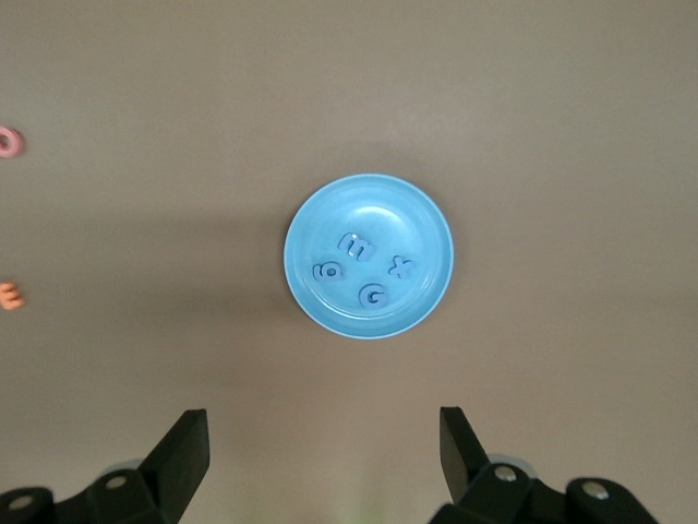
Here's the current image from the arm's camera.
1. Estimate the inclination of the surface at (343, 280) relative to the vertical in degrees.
89
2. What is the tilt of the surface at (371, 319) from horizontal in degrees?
28
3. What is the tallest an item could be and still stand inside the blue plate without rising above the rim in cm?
2.0
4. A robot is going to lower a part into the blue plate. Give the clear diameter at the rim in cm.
18.7
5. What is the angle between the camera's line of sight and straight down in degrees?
13
